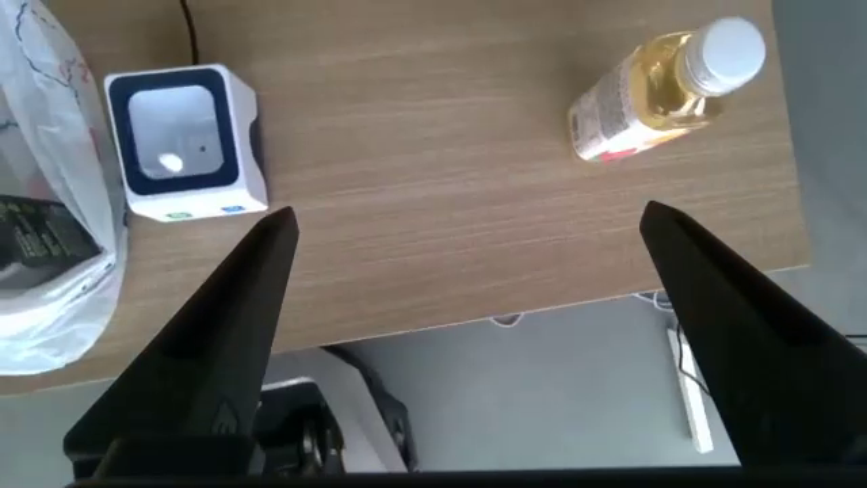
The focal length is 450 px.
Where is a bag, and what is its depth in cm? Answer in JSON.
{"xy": [39, 136], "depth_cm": 31.9}
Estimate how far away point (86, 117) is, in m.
0.343
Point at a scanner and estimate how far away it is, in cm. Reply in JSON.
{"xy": [178, 136], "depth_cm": 33.7}
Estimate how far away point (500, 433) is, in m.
1.158
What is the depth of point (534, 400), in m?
1.168
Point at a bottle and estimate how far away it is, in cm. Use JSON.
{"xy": [665, 88], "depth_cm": 27.8}
